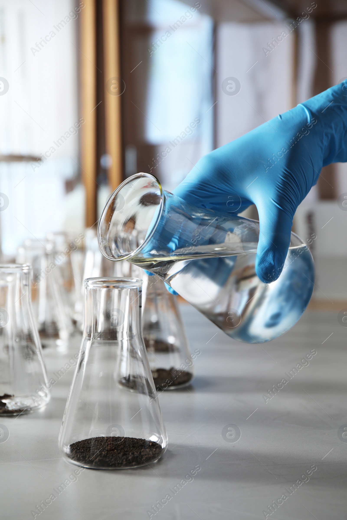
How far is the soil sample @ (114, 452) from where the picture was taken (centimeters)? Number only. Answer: 53.7
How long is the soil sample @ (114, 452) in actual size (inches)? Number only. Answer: 2.8
